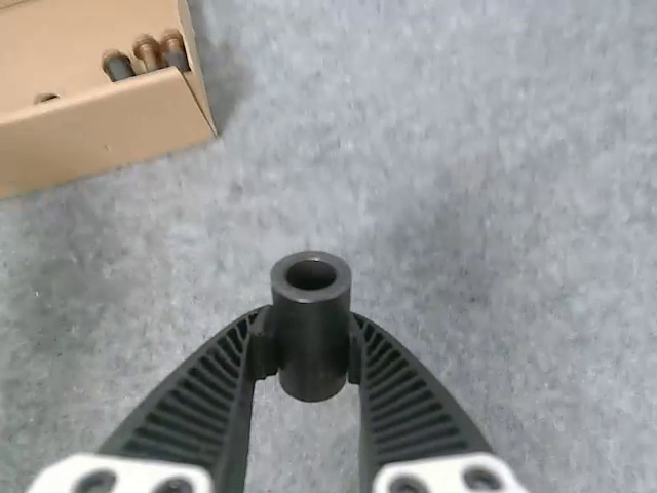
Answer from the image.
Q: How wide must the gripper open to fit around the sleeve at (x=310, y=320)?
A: Roughly 23mm.
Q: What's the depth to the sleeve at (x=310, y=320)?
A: Approximately 113mm.
